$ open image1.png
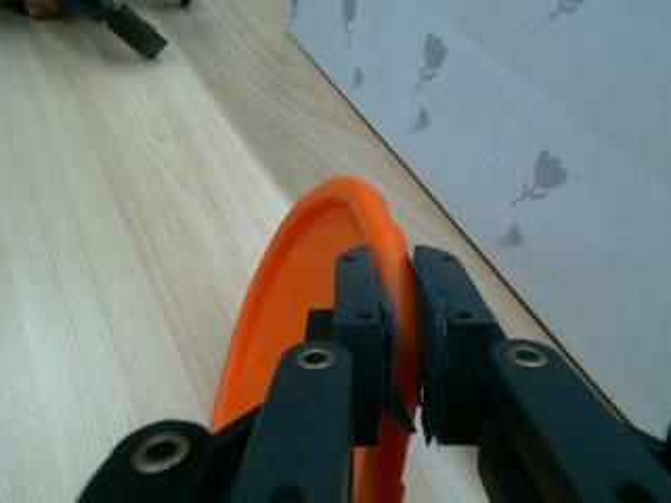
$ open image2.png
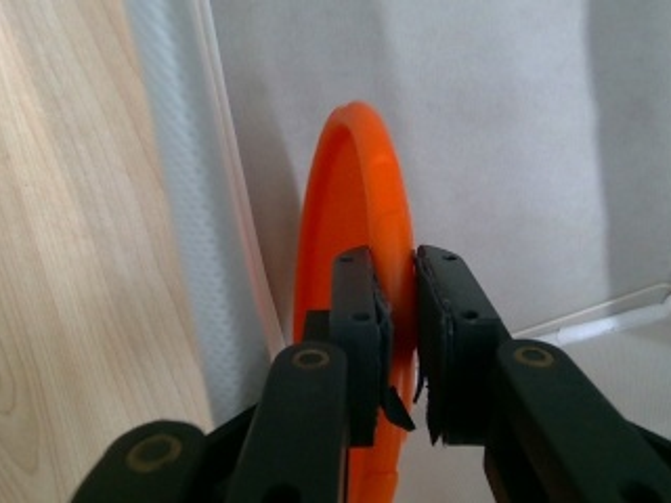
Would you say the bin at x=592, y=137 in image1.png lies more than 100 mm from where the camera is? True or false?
True.
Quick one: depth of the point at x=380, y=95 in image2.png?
About 243 mm.
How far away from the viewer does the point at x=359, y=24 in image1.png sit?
About 305 mm.
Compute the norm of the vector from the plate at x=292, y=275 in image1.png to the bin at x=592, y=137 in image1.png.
About 141 mm.
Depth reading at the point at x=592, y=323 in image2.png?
About 291 mm.
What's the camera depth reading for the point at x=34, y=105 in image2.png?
About 220 mm.
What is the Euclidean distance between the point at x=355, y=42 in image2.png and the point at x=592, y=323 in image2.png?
About 229 mm.
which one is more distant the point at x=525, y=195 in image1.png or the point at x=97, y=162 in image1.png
The point at x=97, y=162 in image1.png.
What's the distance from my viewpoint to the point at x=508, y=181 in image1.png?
About 235 mm.
